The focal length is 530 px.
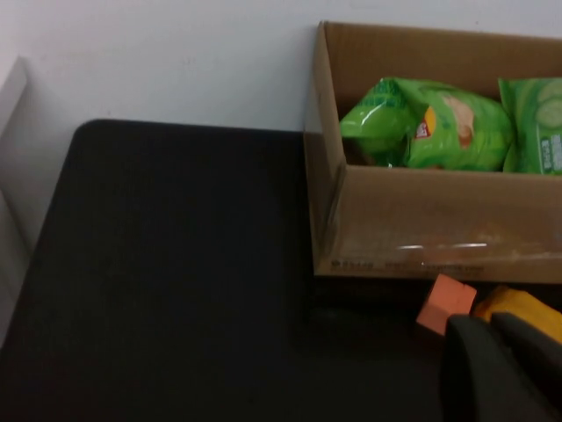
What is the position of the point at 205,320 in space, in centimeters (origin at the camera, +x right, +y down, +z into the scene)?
(-6.6, 9.3, 48.3)

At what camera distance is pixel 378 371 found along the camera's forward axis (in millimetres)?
465

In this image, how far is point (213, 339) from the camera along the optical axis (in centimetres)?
47.1

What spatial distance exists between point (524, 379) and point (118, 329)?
431mm

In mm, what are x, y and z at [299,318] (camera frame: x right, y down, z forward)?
(20, 93, 493)

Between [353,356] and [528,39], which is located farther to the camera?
[528,39]

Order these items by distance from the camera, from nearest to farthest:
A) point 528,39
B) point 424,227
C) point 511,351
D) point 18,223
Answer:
point 511,351 → point 424,227 → point 528,39 → point 18,223

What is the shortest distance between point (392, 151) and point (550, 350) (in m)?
0.404

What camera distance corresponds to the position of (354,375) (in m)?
0.459

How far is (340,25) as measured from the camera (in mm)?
556

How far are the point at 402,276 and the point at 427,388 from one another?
109mm

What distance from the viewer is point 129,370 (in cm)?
44.4

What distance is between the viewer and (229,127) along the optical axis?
0.676 meters

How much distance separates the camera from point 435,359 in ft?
1.568

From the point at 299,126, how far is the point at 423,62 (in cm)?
17.0

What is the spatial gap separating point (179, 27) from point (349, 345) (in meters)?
0.375

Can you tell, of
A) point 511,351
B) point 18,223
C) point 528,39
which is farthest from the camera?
point 18,223

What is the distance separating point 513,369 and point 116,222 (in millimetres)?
510

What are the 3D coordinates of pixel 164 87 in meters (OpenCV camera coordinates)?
(-0.134, -0.155, 0.631)

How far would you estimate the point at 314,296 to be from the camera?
511mm

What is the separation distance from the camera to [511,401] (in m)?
0.078

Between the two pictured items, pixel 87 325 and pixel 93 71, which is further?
pixel 93 71

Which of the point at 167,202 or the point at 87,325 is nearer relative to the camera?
the point at 87,325
